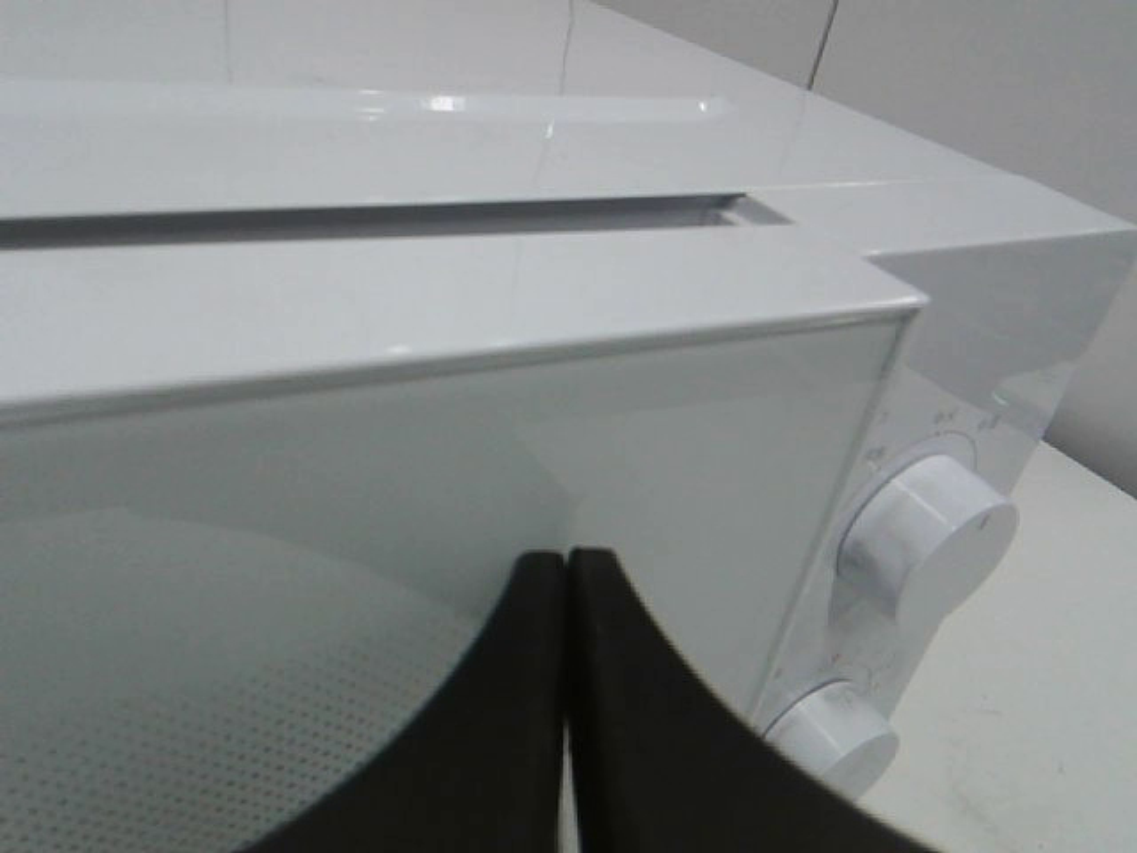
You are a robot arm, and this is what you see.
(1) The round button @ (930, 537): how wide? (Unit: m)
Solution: ~0.033 m
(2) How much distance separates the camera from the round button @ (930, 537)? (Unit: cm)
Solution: ~17.7 cm
